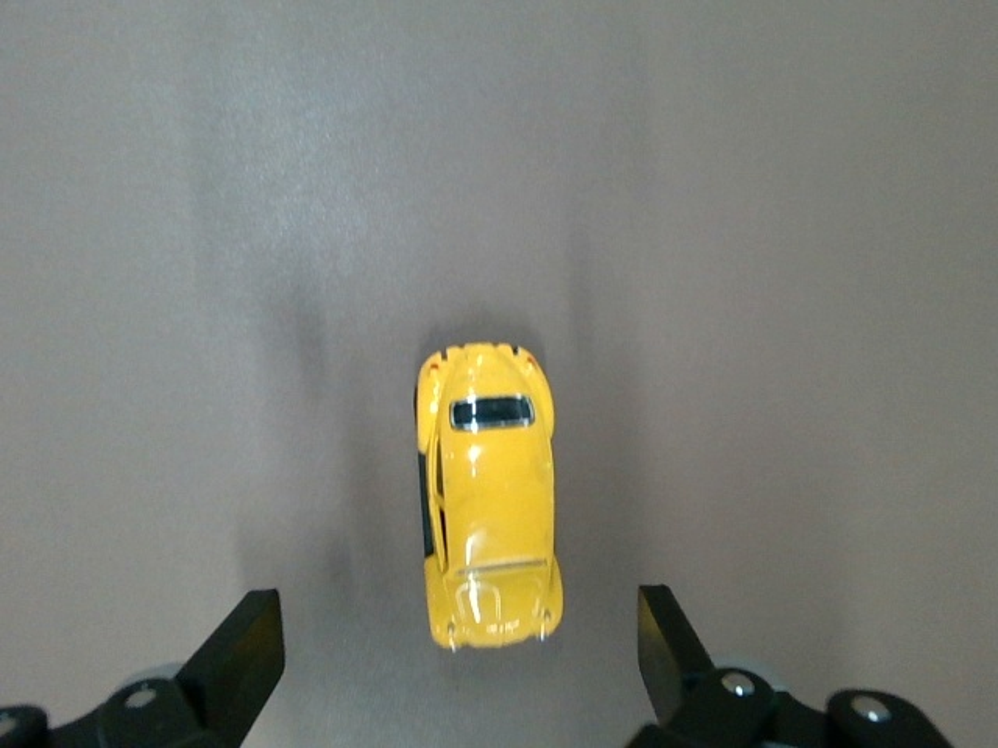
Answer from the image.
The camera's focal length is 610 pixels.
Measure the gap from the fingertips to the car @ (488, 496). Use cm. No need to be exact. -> Estimated at 4 cm.
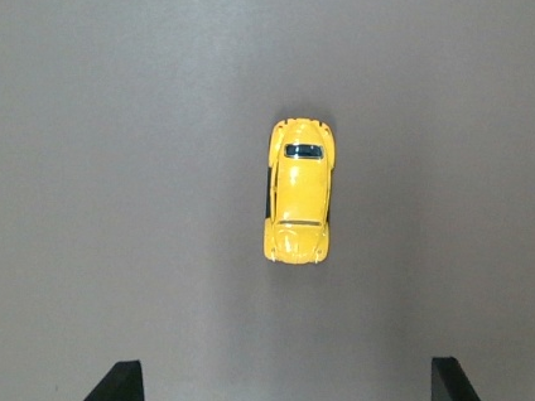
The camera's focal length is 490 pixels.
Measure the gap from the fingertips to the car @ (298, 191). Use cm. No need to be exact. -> Estimated at 19 cm.
